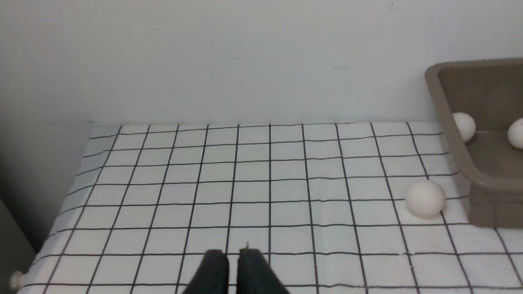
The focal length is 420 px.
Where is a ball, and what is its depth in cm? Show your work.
Position in the image: (425, 194)
Endpoints: (425, 180), (425, 217)
Size in the image = 217 - 180 = 37 px
Actual size ~ 4.1 cm
Depth = focal length * actual size / size in the image = 420 * 4.1 / 37 = 46.5 cm
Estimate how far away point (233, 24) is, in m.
0.551
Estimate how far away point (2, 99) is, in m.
0.693
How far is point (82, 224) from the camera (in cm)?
52.7
